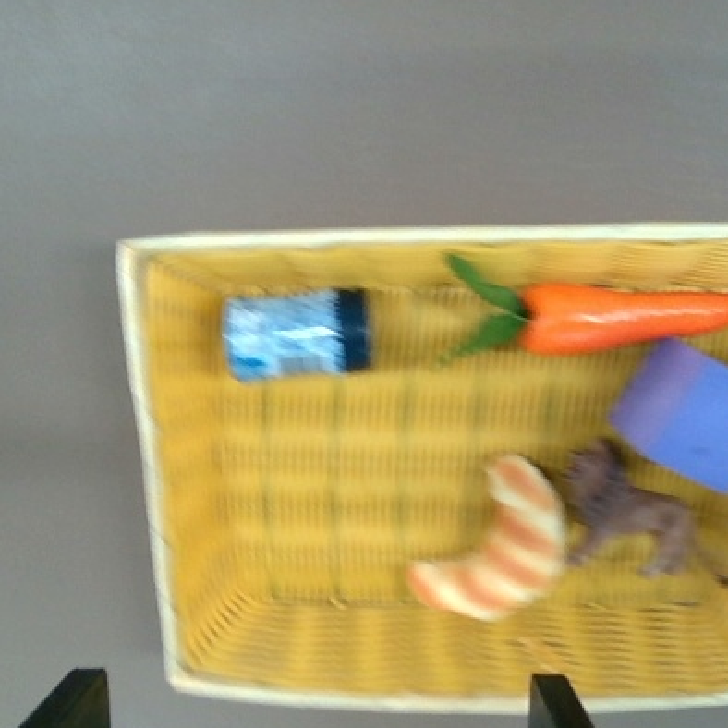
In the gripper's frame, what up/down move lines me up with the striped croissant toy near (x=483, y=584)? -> down: 0.072 metres
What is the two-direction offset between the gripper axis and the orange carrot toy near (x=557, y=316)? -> right: 0.114 metres, up: 0.094 metres
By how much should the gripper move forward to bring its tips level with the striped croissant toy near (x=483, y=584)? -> 0.282 metres
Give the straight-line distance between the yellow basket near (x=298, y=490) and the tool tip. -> 0.307 metres
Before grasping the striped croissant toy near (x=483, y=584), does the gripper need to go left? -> no
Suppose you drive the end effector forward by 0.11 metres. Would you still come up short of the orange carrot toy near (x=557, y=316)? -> yes
